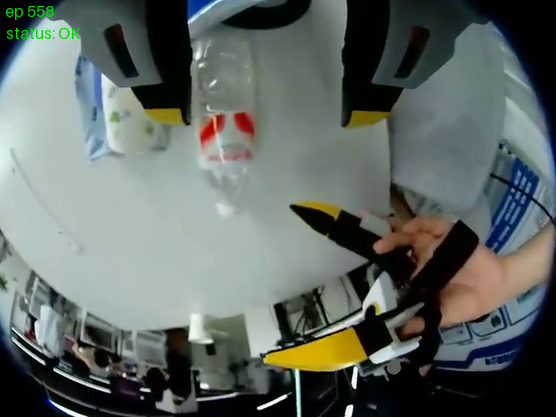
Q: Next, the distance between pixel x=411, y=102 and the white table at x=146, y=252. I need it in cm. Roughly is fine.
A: The Euclidean distance from pixel x=411, y=102 to the white table at x=146, y=252 measures 48 cm.
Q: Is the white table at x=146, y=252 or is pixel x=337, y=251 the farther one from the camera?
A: Of the white table at x=146, y=252 and pixel x=337, y=251, the one with the larger depth is pixel x=337, y=251.
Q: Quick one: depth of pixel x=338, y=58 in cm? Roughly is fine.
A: Seen from the camera, pixel x=338, y=58 lies at a depth of 15 cm.
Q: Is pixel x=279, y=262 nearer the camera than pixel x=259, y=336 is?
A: yes
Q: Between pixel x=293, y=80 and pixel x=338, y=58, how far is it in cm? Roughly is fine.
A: The estimated distance from pixel x=293, y=80 to pixel x=338, y=58 is 6 cm.
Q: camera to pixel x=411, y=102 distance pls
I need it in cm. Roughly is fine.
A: The picture puts pixel x=411, y=102 at a depth of 18 cm.
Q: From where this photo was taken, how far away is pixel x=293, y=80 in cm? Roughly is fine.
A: The camera sees pixel x=293, y=80 at a depth of 16 cm.
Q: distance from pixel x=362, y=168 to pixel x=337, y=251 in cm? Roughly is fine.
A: The estimated distance from pixel x=337, y=251 to pixel x=362, y=168 is 20 cm.
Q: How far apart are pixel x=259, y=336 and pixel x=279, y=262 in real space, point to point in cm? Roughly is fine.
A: The segment joining pixel x=259, y=336 and pixel x=279, y=262 has a length of 170 cm.
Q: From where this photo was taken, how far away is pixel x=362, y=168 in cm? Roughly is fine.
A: The picture puts pixel x=362, y=168 at a depth of 25 cm.
